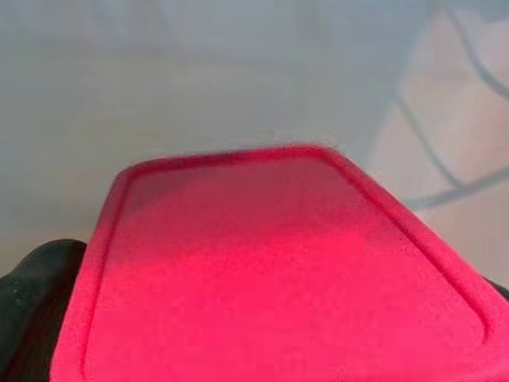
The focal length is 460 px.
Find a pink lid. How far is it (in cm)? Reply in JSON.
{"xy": [267, 313], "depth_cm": 6.2}
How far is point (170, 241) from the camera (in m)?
0.08
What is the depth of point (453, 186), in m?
0.23
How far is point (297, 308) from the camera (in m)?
0.06
